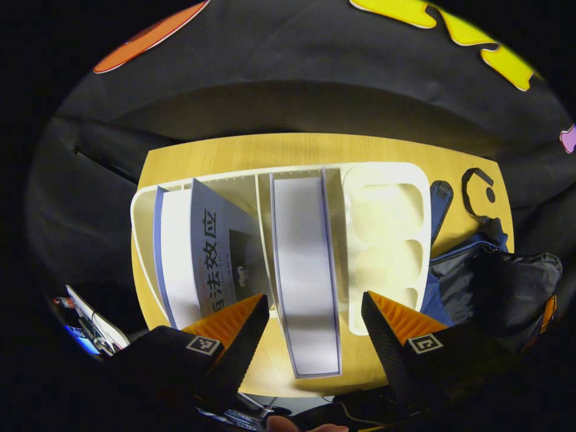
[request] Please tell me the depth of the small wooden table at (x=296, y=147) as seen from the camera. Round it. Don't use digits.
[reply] thirty-five centimetres
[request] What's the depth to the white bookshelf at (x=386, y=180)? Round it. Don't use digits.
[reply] fifteen centimetres
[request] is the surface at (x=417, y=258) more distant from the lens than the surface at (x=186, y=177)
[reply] no
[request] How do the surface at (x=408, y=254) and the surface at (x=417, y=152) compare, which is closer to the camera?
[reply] the surface at (x=408, y=254)
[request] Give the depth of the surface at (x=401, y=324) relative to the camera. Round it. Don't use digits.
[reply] eight centimetres
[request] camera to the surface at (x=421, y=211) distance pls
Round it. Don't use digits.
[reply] fifteen centimetres
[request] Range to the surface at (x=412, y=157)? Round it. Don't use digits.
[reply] thirty-five centimetres
